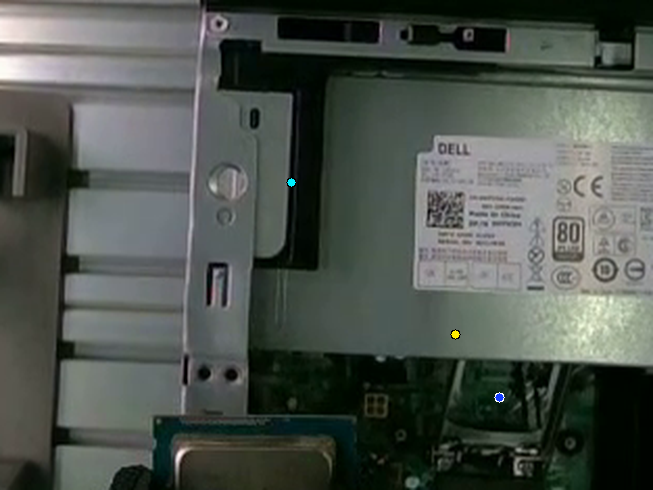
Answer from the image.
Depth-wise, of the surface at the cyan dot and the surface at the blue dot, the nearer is the surface at the cyan dot.
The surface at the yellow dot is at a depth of 9.2 inches.
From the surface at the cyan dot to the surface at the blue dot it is 8.1 inches.
